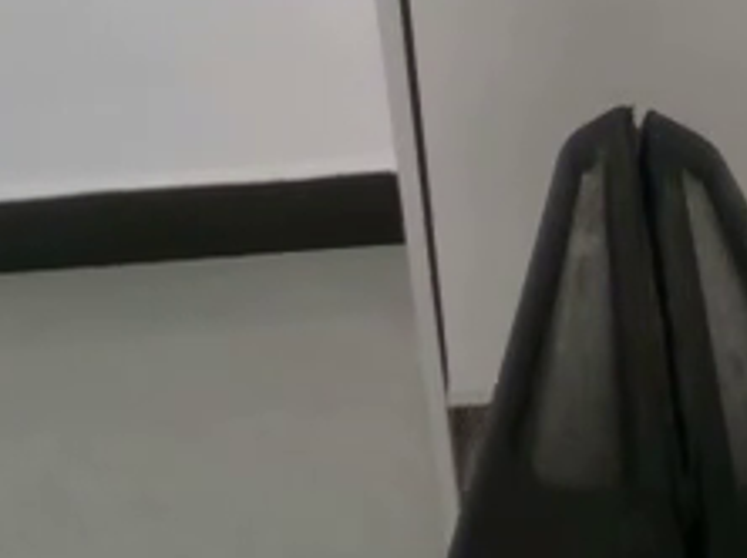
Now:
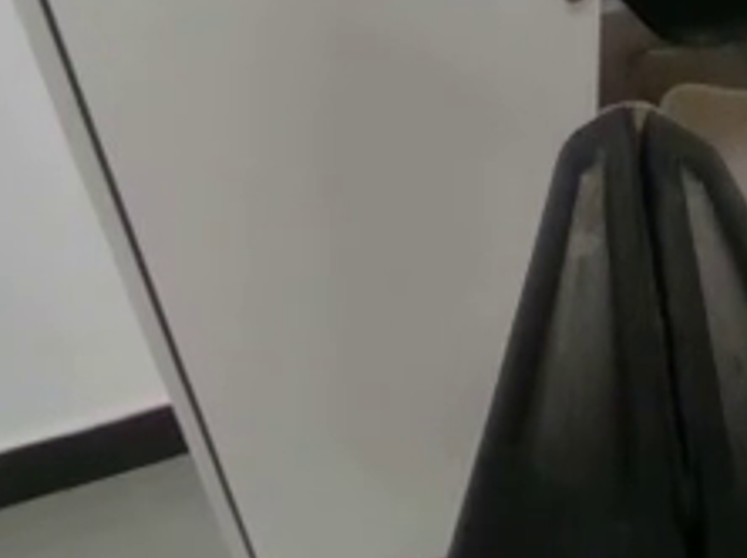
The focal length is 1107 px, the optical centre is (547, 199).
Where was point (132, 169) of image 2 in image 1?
out of view
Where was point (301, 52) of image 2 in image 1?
out of view
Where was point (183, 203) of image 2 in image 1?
out of view
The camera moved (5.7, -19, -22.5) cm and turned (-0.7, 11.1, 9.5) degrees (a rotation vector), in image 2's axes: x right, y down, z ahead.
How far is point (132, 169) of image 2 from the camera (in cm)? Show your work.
Match in image 1: out of view, so can't triangulate
Estimated depth ≈ 50.2 cm
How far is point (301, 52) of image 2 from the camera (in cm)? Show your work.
Match in image 1: out of view, so can't triangulate
Estimated depth ≈ 50.0 cm
